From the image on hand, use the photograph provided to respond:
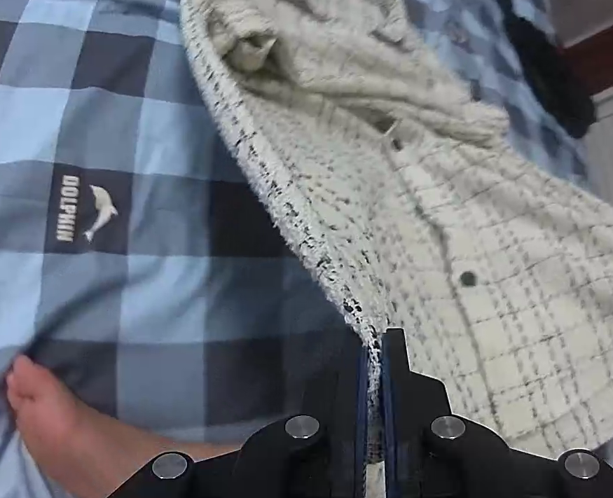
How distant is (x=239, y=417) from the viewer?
353 mm

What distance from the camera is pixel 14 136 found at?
0.294 metres

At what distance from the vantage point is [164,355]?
33.2 centimetres

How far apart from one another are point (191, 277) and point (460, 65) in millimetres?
618

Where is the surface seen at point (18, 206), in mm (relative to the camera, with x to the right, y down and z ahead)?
(-232, -29, 288)

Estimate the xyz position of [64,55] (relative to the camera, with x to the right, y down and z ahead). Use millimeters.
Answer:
(-235, -172, 329)

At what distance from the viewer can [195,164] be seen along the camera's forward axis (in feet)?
1.260

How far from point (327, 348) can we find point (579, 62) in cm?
306.8

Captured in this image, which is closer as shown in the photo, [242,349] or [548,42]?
[242,349]

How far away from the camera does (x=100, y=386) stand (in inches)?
11.76

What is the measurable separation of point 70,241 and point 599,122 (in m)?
2.279

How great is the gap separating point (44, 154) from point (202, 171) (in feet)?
0.487

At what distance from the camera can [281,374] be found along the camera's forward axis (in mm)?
383

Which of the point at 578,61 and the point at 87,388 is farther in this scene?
the point at 578,61

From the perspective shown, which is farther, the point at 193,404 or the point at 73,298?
the point at 193,404

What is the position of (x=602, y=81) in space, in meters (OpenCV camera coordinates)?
(1.934, -1.113, 2.212)

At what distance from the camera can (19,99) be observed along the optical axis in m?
0.300

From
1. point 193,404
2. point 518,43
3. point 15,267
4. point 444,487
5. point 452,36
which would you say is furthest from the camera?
point 518,43

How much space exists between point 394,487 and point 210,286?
1.030 feet

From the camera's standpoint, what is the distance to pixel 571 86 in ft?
2.933

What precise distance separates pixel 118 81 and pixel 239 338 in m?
0.259

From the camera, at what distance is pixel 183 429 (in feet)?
1.074

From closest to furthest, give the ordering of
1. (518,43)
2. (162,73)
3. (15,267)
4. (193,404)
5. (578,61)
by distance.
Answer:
(15,267)
(193,404)
(162,73)
(518,43)
(578,61)
